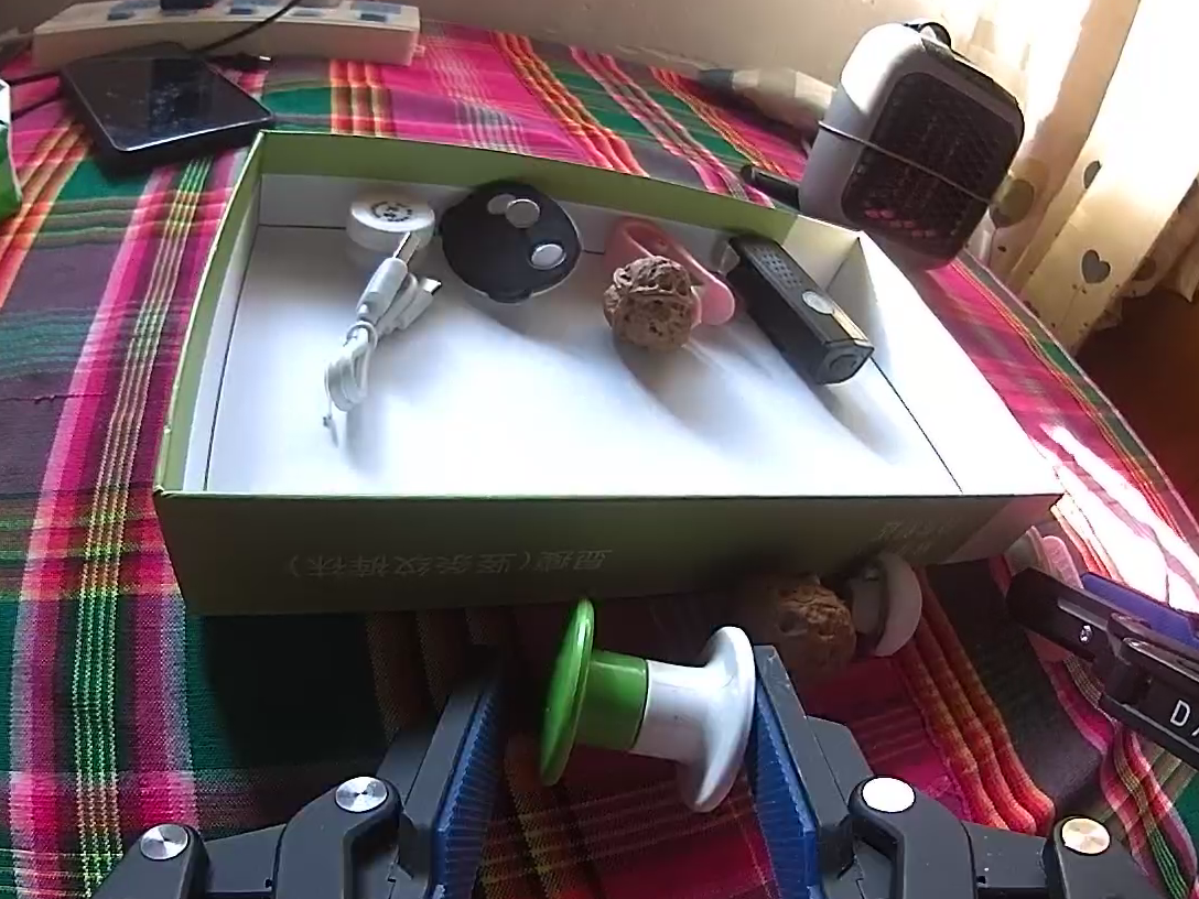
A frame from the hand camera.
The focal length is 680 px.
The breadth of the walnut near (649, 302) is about 2.8 centimetres.
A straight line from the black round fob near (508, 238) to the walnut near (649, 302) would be 4.9 centimetres long.
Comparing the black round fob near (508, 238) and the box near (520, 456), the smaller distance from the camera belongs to the box.
